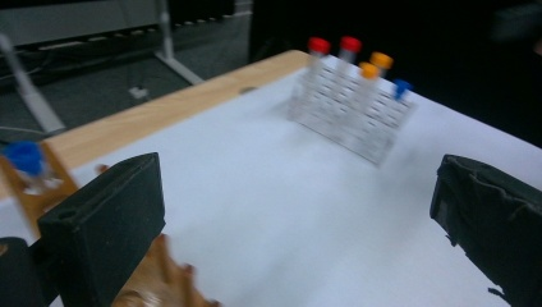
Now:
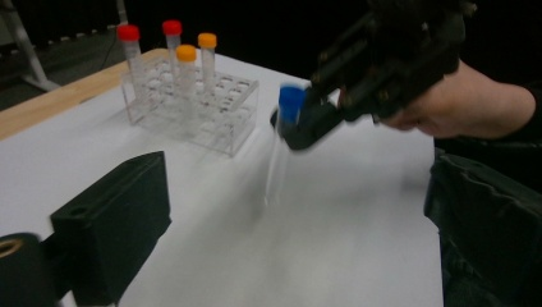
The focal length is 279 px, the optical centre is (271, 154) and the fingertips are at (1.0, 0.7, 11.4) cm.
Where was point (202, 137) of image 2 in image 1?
[354, 143]
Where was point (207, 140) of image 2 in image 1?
[359, 147]
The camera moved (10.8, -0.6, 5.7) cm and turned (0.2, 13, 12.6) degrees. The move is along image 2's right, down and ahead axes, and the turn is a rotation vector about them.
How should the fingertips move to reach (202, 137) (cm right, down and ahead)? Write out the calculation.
Match in image 1: (354, 143)
Lens distortion: small
Without the rotation = (354, 143) rotated by (-0.2, -13, -12.6) degrees = (285, 134)
Parallax in x = 285 - 202 = 83 px
Pixels from centre = 285 - 271 = 14 px
Depth = (focal length * move right - pixels from centre * move ahead) / parallax = (279 * 10.8 - 14 * 5.7) / 83 = (3013.2 - 79.8) / 83 = 2933.4 / 83 = 35.3 cm
Right of the camera = (x - centre x) * depth / focal length = (202 - 271) * 35.3 / 279 = -8.7 cm
Down from the camera = (y - centre y) * depth / focal length = (137 - 154) * 35.3 / 279 = -2.2 cm
Offset = (right, down, depth) - fingertips = (-8.7, -2.2, 35.3) - (1.0, 0.7, 11.4) = (-9.7, -2.9, 23.9) cm
If I closed now, would that point be between the fingertips? no
